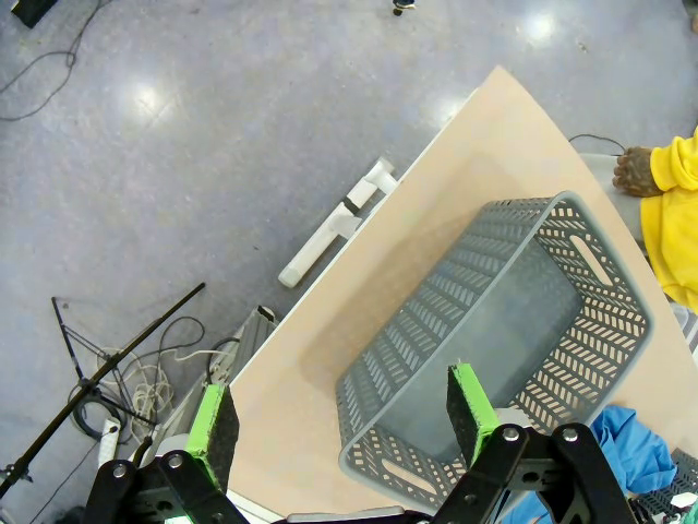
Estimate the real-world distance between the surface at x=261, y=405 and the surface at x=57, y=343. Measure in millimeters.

1271 millimeters

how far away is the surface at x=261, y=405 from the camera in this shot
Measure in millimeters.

410 millimeters

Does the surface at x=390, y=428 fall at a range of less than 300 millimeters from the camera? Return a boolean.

false

